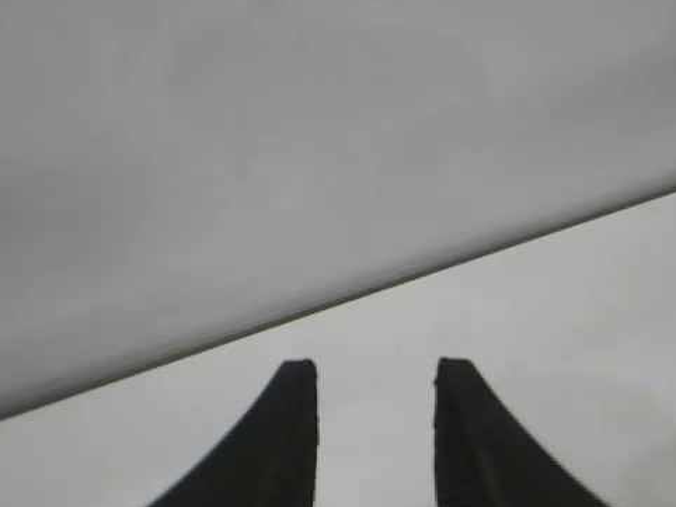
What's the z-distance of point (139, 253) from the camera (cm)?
28.5
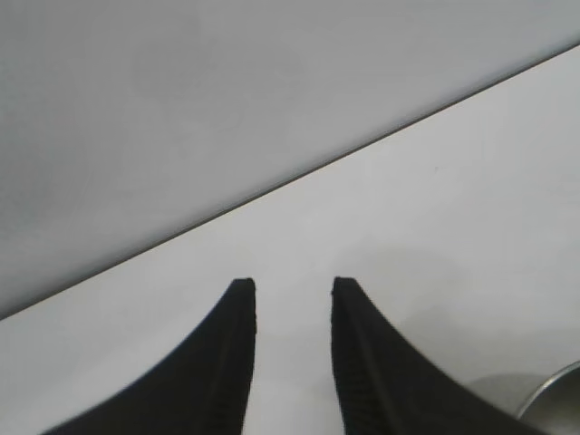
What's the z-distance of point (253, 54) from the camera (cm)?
28.3
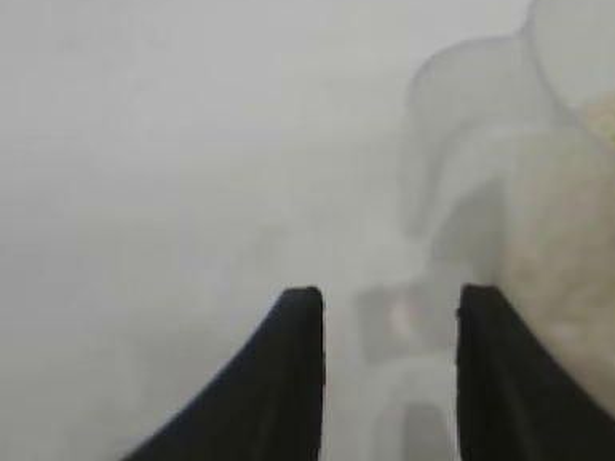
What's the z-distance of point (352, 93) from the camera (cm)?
22.9
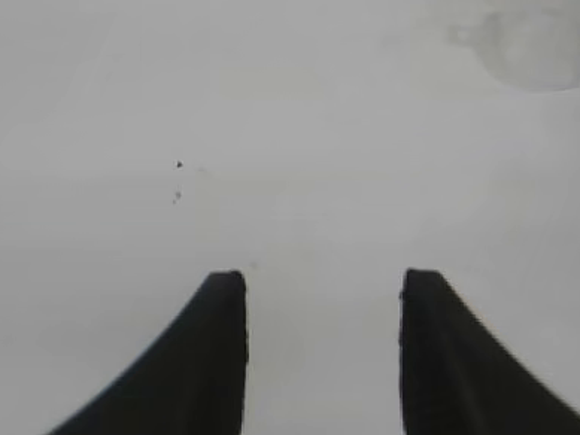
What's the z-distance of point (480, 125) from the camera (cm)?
34.0
